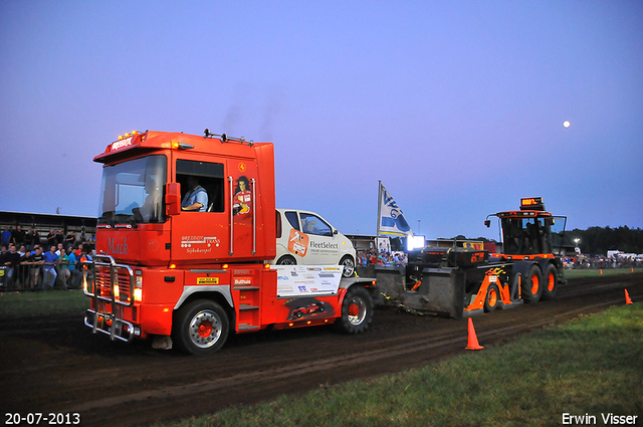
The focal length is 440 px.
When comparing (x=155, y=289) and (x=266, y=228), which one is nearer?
(x=155, y=289)

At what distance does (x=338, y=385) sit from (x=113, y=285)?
13.1ft

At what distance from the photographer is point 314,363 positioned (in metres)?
7.05

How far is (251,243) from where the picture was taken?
7719 millimetres

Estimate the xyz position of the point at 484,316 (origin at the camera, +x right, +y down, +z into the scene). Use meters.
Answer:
(4.51, 2.86, 12.27)

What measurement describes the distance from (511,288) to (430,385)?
10044 millimetres

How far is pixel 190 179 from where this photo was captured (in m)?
7.19

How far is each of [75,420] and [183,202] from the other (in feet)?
11.2

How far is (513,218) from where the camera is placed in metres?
16.9

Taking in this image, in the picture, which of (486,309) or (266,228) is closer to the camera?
(266,228)

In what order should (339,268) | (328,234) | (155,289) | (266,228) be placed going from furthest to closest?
1. (328,234)
2. (339,268)
3. (266,228)
4. (155,289)

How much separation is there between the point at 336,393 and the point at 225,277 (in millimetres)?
2932

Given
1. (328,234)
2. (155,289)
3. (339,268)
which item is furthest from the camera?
(328,234)

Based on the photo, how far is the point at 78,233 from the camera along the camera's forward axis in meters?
21.7

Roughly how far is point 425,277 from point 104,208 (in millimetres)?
8228

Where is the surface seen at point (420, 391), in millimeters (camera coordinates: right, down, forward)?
(1199, 2155, 5379)

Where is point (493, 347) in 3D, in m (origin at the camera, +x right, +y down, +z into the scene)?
(3.18, 2.46, 8.18)

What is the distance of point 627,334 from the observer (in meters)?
8.73

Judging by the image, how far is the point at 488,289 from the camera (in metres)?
13.1

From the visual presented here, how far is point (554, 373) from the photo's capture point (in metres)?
6.06

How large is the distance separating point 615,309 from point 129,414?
13047mm

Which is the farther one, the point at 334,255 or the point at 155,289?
the point at 334,255

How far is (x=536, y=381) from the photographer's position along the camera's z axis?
5707 mm
